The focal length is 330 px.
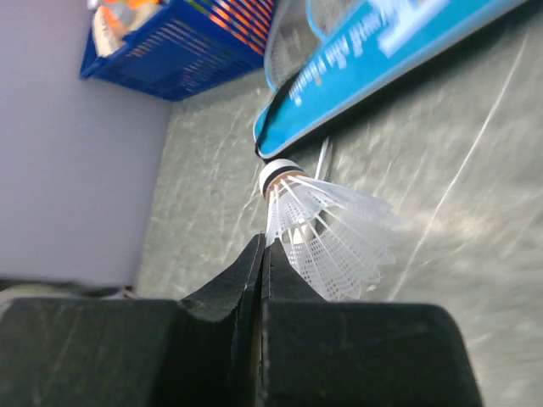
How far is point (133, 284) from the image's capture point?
78.2 centimetres

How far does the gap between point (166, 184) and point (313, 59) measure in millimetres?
458

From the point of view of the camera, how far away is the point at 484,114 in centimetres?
33.5

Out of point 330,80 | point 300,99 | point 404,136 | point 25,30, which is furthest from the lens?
point 25,30

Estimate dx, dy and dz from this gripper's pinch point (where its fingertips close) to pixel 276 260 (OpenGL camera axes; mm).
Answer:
(5, -1, 39)

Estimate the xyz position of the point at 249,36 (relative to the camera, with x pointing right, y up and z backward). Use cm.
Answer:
(-4.8, 27.6, -55.6)

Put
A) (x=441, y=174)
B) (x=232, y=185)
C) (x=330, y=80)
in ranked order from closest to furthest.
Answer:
(x=441, y=174) → (x=330, y=80) → (x=232, y=185)

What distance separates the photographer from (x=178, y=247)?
26.65 inches

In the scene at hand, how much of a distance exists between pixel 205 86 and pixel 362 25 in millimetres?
389

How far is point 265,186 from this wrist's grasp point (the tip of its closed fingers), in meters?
0.036

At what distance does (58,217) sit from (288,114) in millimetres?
547

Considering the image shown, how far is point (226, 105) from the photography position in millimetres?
662

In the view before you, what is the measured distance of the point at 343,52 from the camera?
0.431m

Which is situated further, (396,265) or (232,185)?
(232,185)

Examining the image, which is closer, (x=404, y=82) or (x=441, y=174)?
(x=441, y=174)

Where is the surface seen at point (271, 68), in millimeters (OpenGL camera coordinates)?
(-12, 236, -588)

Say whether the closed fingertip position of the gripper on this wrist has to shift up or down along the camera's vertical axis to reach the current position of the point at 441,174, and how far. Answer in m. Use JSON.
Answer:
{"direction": "up", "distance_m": 0.048}

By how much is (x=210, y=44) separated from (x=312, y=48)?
16.4 cm

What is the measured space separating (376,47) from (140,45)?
378 millimetres

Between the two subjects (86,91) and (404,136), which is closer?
(404,136)

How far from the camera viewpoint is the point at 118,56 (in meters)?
0.582

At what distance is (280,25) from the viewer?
595 millimetres

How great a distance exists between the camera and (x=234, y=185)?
1.942 feet

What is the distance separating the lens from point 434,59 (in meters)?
0.381

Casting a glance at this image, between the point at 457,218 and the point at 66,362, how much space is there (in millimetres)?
363

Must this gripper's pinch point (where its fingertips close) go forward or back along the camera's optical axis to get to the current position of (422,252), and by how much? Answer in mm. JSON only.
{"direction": "forward", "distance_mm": 201}

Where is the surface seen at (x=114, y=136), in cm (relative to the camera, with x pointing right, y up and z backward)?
(-38.0, 15.3, -77.0)
